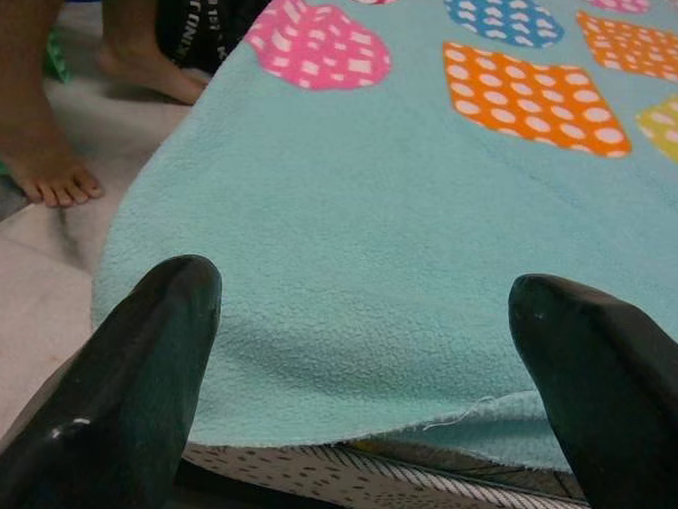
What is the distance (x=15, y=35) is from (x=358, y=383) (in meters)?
0.621

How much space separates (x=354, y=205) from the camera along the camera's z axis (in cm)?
24.9

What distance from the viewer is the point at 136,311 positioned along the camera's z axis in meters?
0.072

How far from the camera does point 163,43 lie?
3.218ft

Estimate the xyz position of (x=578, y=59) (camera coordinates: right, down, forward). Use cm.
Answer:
(23.4, -19.1, 44.7)

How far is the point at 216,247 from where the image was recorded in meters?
0.214

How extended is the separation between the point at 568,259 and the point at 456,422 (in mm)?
118

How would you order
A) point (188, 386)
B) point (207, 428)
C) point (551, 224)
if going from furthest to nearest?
point (551, 224), point (207, 428), point (188, 386)

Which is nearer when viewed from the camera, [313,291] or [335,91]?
[313,291]

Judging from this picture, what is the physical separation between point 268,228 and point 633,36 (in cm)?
52.8

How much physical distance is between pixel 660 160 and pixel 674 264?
117 mm

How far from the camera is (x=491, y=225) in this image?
0.852ft

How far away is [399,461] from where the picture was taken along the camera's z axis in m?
0.230

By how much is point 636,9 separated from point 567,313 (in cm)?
69.3

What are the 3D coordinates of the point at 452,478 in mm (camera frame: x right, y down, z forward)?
(56, 111, 227)

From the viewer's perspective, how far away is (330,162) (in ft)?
0.878

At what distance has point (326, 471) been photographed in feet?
0.863

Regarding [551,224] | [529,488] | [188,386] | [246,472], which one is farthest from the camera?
[246,472]

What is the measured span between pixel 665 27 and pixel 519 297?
0.651m

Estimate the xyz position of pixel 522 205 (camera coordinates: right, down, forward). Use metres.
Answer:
(0.111, -0.030, 0.277)

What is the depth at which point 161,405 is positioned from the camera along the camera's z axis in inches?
2.76

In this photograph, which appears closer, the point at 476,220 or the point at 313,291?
the point at 313,291

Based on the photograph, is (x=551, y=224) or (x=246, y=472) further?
(x=246, y=472)
